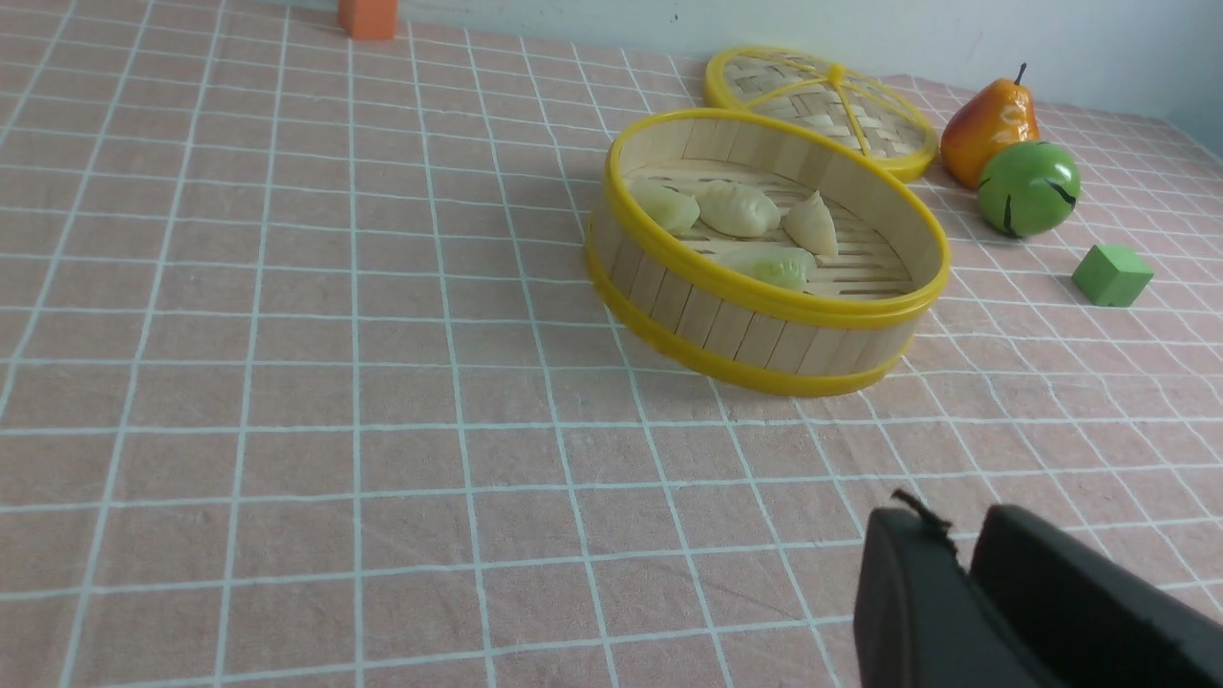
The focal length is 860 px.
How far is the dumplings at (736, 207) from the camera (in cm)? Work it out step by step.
Actual size ≈ 3.5 cm
Edge pixels: (731, 235), (741, 184)
Apparent size = √((741 − 731)² + (235 − 184)²) = 52 px
Distance = focal length × actual size / apparent size = 860 × 3.5 / 52 = 57.9 cm
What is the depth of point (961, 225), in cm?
75.7
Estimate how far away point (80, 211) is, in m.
0.477
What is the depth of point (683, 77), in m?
0.846
